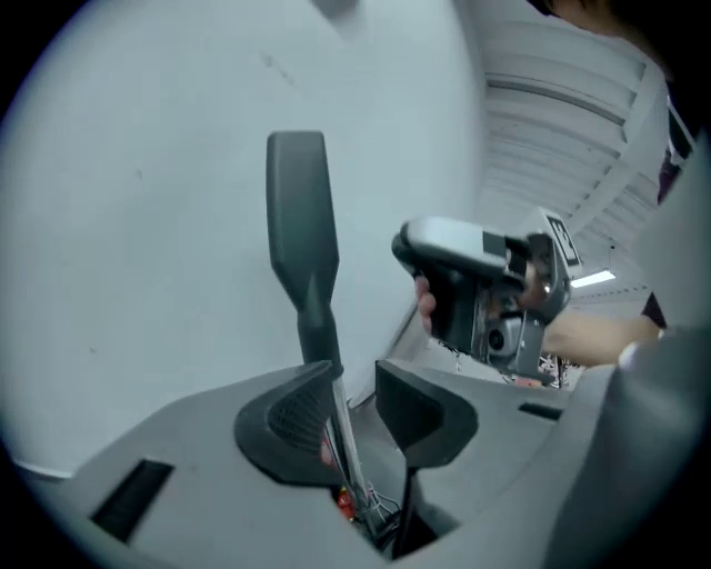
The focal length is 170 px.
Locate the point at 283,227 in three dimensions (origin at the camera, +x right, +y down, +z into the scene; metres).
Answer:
(-0.052, -0.040, 0.112)

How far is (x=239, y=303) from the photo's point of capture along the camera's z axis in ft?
0.755

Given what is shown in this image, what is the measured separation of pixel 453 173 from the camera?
2.139 feet

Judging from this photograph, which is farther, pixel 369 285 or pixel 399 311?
pixel 399 311

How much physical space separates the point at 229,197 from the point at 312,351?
204 mm

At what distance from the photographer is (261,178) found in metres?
0.181

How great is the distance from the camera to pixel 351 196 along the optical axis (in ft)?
1.000

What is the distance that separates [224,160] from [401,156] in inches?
15.15

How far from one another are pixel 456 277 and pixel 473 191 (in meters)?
1.540

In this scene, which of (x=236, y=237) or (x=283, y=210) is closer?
(x=283, y=210)

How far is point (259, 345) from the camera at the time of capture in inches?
11.33

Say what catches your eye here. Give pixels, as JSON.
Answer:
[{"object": "wand", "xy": [339, 411]}]

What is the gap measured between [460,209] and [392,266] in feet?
2.775

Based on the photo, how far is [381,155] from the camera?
0.308 metres

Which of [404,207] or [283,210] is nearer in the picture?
[283,210]

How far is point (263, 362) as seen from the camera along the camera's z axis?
31.4 centimetres

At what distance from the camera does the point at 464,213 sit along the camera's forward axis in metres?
1.143

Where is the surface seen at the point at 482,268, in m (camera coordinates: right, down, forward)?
(0.095, -0.011, 0.107)
